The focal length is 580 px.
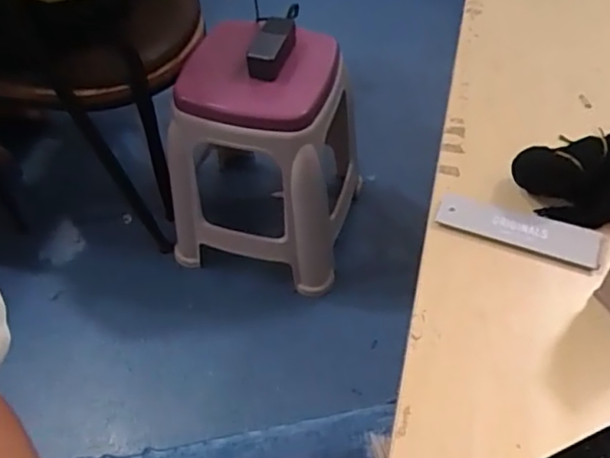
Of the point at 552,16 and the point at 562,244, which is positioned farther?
the point at 552,16

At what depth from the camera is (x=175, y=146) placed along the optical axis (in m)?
1.18

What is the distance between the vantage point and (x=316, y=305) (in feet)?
4.33

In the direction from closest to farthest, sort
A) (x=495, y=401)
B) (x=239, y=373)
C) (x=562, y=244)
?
(x=495, y=401), (x=562, y=244), (x=239, y=373)

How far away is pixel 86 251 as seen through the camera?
4.877ft

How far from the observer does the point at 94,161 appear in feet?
5.66

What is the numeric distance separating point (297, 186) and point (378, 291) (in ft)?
1.17

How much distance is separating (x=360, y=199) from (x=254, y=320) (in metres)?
0.43

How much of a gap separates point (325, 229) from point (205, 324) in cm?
34.8

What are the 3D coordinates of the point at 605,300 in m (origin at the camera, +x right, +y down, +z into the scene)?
(0.216, 0.051, 0.418)

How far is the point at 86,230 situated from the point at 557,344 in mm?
1340

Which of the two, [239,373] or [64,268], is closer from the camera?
[239,373]

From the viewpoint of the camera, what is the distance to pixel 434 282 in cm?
44.7

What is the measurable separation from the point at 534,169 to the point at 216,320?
3.122 feet

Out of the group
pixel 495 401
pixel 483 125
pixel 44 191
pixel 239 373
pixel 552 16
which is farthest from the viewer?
pixel 44 191

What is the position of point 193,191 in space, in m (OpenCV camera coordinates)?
(-0.235, -0.079, 1.225)

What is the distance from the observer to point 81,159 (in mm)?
1718

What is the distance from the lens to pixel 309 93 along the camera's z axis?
102.5 centimetres

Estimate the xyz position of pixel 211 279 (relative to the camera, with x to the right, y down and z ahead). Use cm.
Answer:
(-22.1, 11.9, 137.2)

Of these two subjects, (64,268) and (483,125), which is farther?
(64,268)

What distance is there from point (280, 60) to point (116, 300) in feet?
2.26

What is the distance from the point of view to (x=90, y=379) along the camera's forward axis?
1.24 meters

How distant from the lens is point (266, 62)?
1072 millimetres
